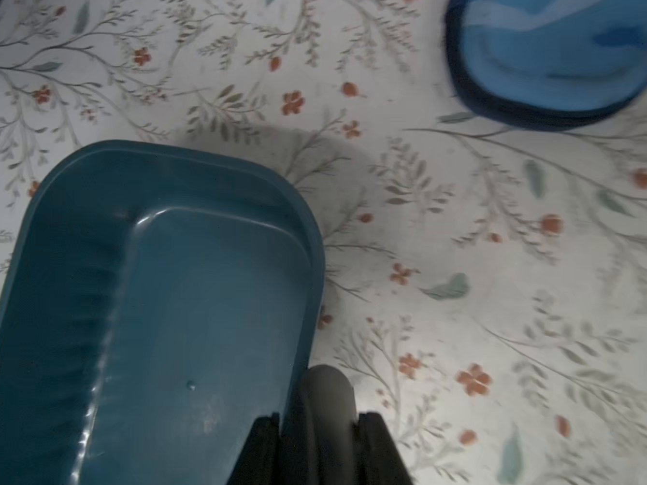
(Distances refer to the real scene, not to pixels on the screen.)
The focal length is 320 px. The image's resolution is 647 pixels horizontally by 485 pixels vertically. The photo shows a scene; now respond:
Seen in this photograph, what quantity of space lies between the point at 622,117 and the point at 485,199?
8.6 centimetres

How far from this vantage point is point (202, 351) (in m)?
0.200

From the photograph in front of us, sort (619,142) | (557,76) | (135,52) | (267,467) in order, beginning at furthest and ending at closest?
(135,52) > (619,142) > (557,76) > (267,467)

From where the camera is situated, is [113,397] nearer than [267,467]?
No

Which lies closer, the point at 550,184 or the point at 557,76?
the point at 557,76

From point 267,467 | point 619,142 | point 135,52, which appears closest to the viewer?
point 267,467

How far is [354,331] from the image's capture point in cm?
19.7

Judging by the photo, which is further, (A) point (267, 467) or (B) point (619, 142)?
(B) point (619, 142)

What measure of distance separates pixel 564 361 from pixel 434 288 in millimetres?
75

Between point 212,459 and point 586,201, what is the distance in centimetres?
26.0

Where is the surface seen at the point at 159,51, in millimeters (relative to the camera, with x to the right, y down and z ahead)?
(-124, -135, 243)

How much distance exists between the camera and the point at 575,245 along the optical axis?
0.186 m

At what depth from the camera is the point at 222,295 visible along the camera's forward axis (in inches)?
7.96

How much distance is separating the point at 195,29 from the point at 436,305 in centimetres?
24.9

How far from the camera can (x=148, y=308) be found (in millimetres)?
210

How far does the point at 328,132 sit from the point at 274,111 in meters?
0.041

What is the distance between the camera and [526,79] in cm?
17.0

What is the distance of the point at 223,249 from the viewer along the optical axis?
0.674ft

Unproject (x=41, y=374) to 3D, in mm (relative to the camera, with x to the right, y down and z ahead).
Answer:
(-162, 70, 179)

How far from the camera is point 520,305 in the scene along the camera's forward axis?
18.6cm

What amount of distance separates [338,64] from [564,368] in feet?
0.711

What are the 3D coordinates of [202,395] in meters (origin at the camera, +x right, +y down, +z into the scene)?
(-0.076, 0.089, 0.198)

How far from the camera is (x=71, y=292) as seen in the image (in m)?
0.190
